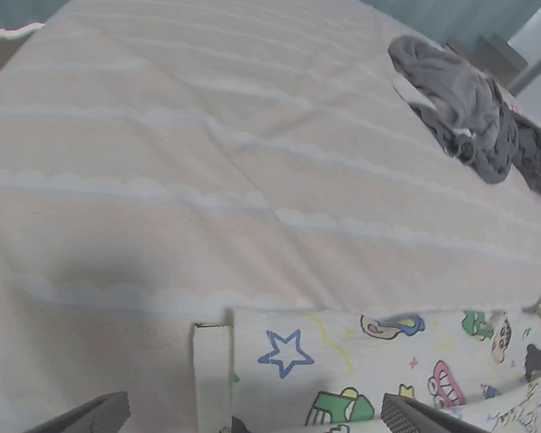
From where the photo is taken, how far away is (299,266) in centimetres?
18.1

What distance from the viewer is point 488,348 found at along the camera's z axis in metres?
0.199

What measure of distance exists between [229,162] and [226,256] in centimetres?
8.0

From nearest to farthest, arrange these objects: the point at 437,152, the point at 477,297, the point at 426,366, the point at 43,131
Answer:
the point at 426,366
the point at 43,131
the point at 477,297
the point at 437,152

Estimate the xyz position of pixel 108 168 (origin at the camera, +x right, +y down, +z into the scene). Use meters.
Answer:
(-0.116, -0.039, 0.178)

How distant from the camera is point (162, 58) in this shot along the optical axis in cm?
27.3

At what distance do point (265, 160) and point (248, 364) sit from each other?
16.5cm

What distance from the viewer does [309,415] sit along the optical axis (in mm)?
103

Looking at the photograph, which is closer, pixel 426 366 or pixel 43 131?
pixel 426 366

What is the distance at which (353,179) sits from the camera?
25.6cm

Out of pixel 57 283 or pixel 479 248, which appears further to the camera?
pixel 479 248

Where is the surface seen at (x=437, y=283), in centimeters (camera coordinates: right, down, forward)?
(15.6, 5.7, 22.3)

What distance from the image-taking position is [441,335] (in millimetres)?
179

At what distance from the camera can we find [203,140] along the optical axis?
0.714 feet

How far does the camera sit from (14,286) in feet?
0.373

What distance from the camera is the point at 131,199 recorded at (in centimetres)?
17.0

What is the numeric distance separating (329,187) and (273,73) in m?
0.177

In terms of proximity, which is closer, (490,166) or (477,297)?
(477,297)

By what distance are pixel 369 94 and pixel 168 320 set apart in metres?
0.400

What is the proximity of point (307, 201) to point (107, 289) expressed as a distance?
15.9 cm

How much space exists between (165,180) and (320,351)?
153 millimetres

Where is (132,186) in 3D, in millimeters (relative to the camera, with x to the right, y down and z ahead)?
(-95, -23, 176)

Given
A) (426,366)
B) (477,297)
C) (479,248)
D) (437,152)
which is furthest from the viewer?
(437,152)
